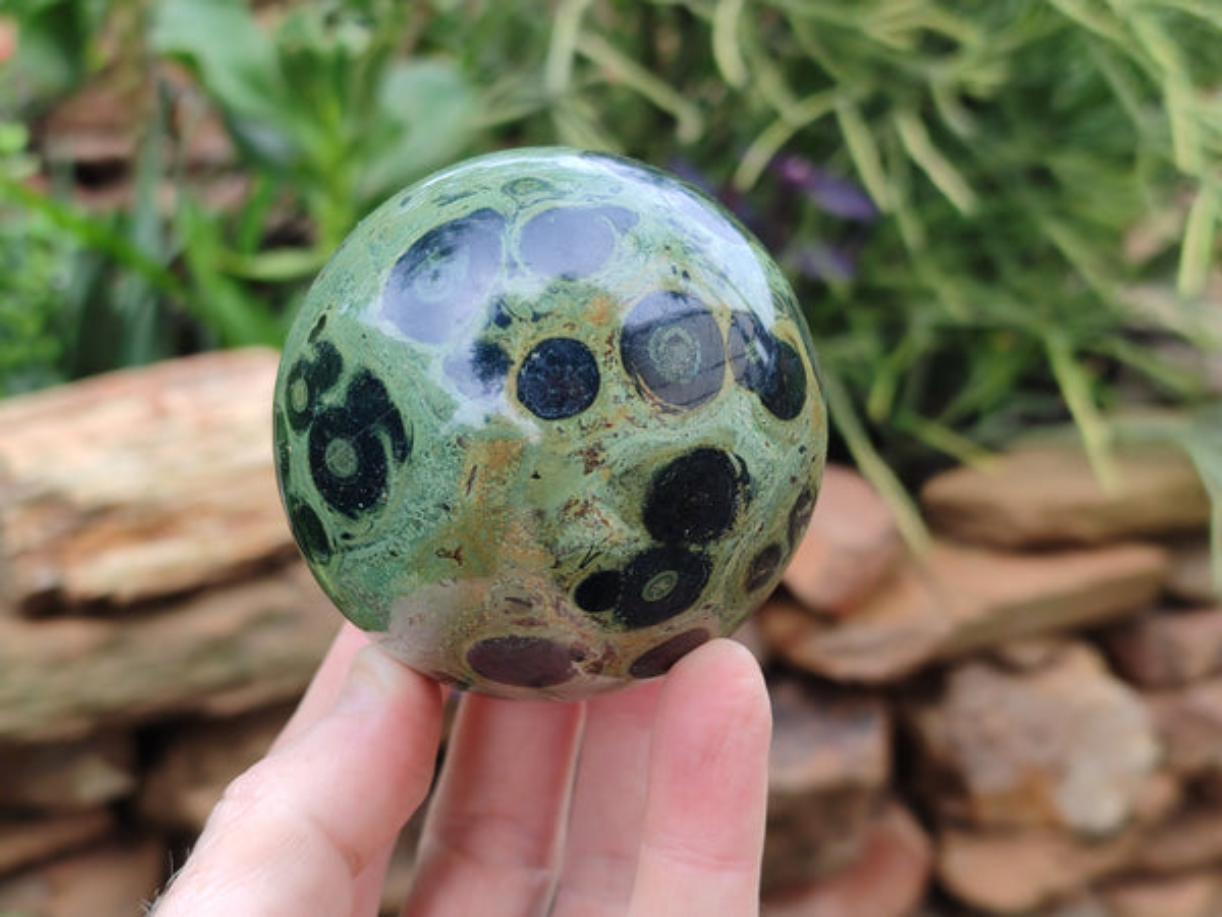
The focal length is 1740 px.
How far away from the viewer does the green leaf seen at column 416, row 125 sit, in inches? 37.6 inches
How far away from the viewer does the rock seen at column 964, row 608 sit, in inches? 34.4 inches
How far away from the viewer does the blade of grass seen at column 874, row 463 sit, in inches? 34.7 inches
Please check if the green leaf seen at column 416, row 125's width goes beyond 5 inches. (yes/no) no
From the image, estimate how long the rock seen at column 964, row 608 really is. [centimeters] 20.3 centimeters
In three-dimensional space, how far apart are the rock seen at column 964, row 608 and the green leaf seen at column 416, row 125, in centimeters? 39.4 centimeters
